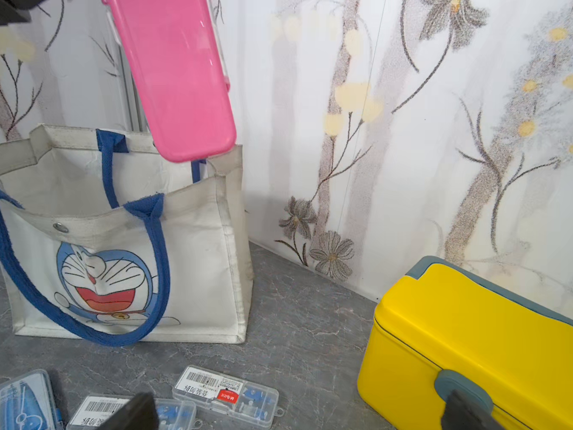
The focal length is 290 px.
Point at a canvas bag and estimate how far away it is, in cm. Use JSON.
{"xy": [120, 229], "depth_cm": 27.4}
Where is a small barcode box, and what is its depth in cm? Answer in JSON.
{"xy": [225, 394], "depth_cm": 34.7}
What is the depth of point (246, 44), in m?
0.560
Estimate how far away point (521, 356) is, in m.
0.262
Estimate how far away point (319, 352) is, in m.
0.436
